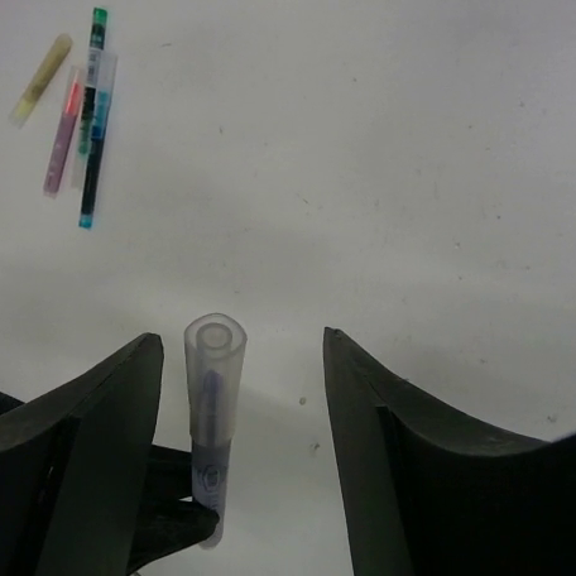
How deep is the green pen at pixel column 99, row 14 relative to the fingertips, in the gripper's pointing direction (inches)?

12.6 inches

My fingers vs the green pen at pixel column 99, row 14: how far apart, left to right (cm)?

left: 11.8 centimeters

